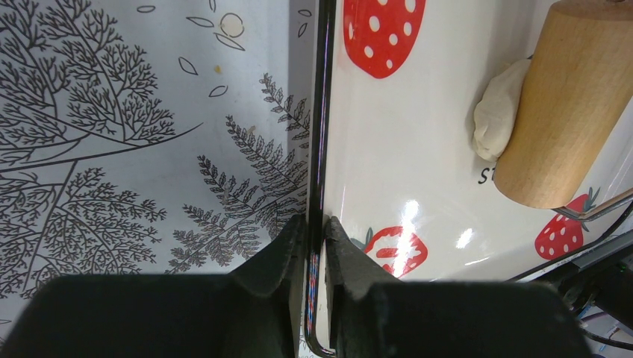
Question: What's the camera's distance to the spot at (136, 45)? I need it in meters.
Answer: Looks like 0.093 m.

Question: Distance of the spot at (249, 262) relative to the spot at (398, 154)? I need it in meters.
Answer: Roughly 0.098 m in a straight line.

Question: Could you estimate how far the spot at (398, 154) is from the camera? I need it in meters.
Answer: Close to 0.159 m.

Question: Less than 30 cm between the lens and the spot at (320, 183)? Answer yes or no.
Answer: Yes.

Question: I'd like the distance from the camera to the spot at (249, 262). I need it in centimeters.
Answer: It's about 8.9 cm away.

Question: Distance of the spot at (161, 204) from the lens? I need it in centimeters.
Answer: 11.7 cm, roughly.

